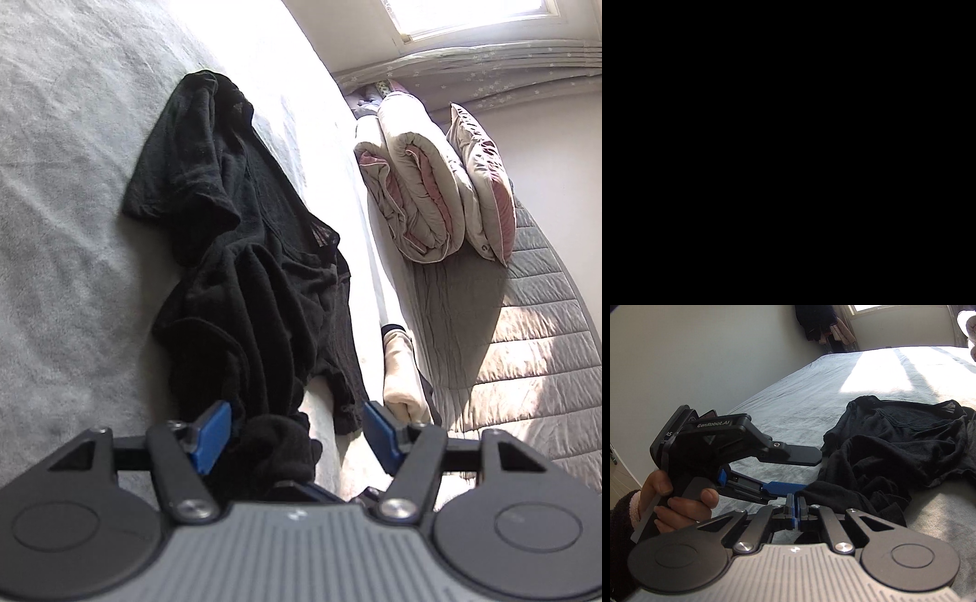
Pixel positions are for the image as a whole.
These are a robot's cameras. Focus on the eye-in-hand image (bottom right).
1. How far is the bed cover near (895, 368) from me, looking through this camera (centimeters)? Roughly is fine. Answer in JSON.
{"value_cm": 56}
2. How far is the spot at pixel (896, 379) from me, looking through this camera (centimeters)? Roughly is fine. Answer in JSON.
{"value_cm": 47}
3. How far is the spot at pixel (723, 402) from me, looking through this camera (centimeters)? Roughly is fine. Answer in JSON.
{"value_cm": 160}
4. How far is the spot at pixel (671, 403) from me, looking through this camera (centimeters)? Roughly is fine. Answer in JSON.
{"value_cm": 124}
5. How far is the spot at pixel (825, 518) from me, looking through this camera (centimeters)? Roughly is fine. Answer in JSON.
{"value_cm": 8}
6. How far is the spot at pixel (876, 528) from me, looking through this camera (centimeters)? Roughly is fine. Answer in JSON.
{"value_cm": 7}
